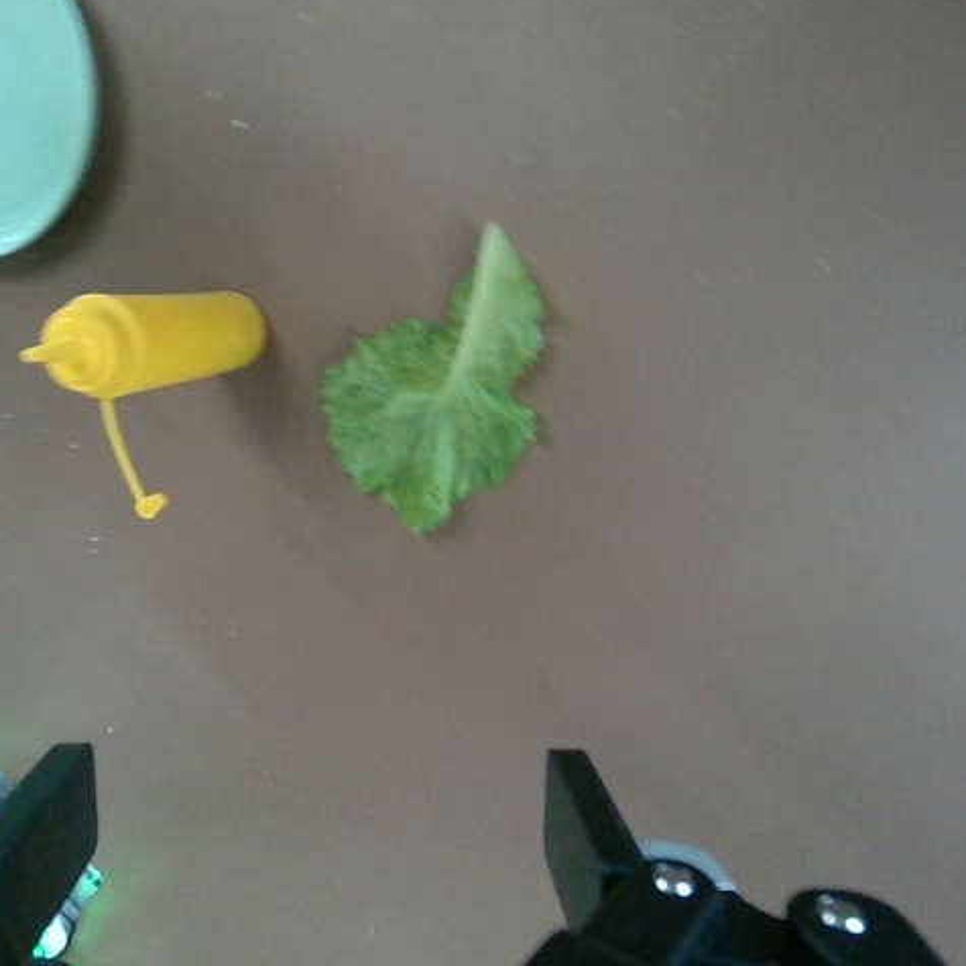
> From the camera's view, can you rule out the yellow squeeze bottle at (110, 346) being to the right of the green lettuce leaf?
yes
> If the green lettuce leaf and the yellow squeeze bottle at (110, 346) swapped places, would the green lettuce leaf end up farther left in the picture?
yes
